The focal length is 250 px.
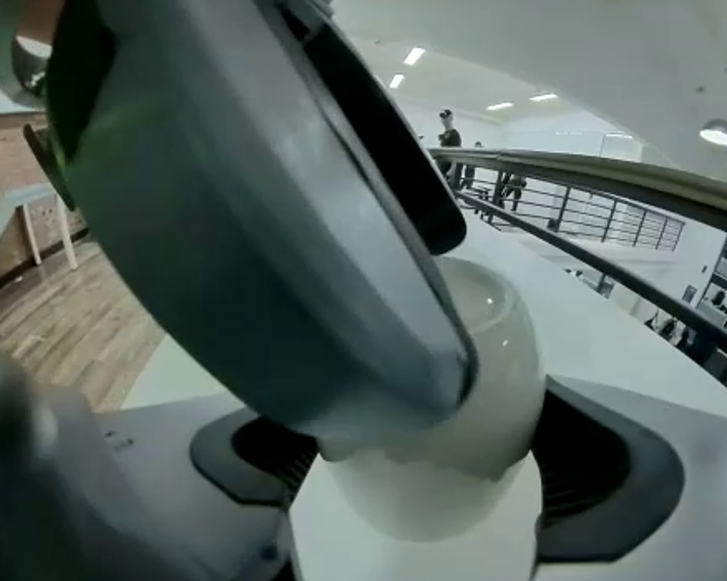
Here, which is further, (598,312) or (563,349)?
(598,312)

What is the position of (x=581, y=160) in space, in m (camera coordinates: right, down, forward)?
(0.470, -0.283, 0.370)

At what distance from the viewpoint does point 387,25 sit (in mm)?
1660

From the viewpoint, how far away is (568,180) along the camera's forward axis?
0.428m

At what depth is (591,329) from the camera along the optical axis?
244 mm

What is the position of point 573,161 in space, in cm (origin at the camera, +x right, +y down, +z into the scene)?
(46.6, -28.9, 39.2)

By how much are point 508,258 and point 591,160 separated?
0.298 m

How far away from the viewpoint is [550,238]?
54.6 centimetres

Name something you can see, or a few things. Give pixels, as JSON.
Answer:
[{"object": "cup", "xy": [473, 402]}]

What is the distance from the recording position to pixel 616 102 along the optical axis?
1.624 m

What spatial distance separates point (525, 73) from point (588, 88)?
0.948 metres

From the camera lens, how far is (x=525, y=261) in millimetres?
435

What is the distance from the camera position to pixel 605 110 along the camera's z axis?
1.787 meters

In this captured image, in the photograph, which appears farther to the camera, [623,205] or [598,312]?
[623,205]

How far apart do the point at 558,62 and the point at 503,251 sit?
3168 mm

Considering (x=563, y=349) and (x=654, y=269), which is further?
(x=654, y=269)

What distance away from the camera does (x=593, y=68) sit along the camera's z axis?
1425mm

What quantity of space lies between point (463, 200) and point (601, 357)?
3.311 ft
